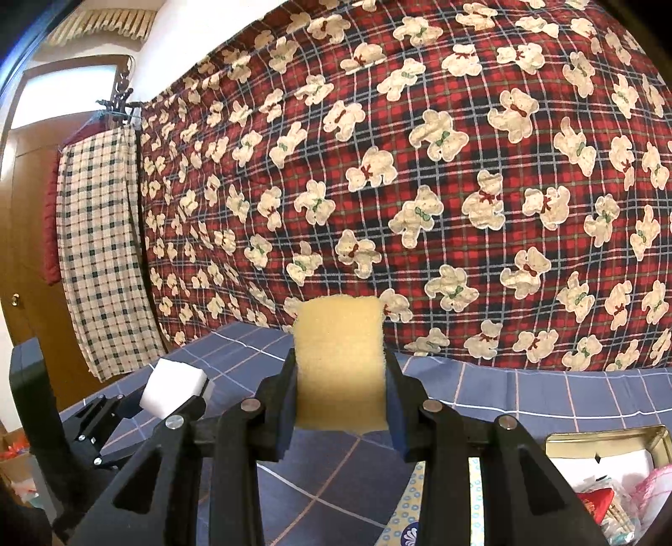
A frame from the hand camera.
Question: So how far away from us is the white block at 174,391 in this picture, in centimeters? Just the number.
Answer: 16.8

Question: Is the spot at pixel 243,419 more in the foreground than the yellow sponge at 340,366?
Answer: Yes

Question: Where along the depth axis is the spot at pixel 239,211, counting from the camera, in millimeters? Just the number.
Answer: 475

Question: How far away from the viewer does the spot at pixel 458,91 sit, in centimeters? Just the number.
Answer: 23.1

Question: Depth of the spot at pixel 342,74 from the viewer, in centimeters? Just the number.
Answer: 30.9

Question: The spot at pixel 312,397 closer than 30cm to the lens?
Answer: Yes

